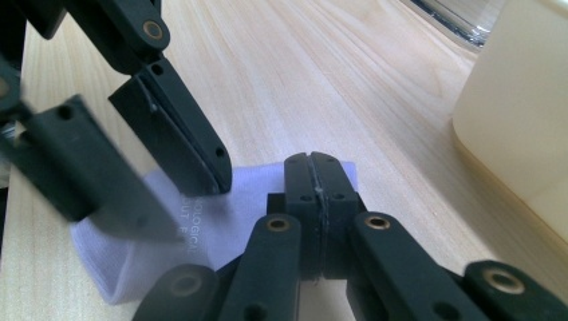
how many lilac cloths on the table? just one
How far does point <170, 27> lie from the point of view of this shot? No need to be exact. Looks like 226 millimeters.
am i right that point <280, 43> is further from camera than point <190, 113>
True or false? true
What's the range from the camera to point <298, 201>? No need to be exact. Depth: 63 millimeters.
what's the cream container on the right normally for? It's normally used for holding or storing things.
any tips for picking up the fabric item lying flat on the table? Pinch a raised fold or edge and lift gently, keeping the fingertips from scraping the tabletop.
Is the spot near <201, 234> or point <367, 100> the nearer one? Going with the spot near <201, 234>.
